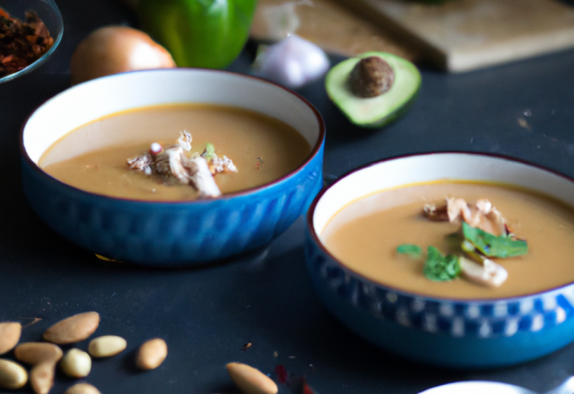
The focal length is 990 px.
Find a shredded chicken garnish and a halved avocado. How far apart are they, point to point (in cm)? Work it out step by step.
Shredded chicken garnish: at (184, 166), depth ≈ 52.8 cm
Halved avocado: at (378, 103), depth ≈ 66.0 cm
Gap in the image plane ≈ 12.4 cm
Depth gap = 66.0 - 52.8 = 13.2 cm
Total distance = √(gap in the image plane² + depth gap²) = √(12.4² + 13.2²) = 18.1 cm
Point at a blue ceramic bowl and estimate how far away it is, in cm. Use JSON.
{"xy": [169, 219], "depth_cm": 48.7}
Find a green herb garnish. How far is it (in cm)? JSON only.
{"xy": [494, 243], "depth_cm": 46.7}
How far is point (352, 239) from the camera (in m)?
0.48
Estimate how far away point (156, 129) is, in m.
0.59
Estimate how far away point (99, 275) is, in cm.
52.4
